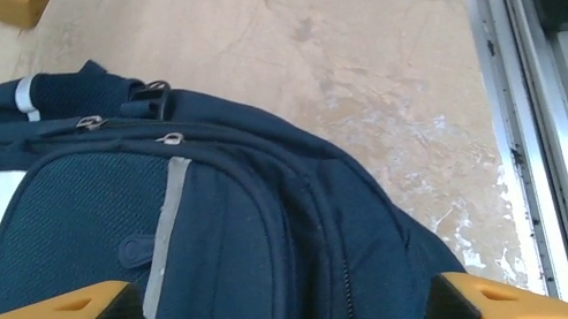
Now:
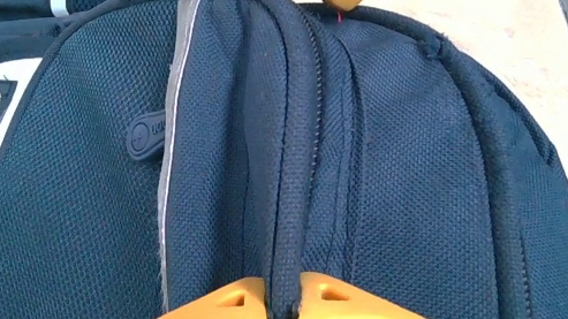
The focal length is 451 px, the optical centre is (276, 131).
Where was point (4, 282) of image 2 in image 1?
out of view
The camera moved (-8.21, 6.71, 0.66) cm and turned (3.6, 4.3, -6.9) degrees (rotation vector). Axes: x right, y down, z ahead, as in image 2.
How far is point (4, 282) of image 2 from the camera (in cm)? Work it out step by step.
Same point in image 1: out of view, so can't triangulate
Depth by eye ≈ 15.0 cm
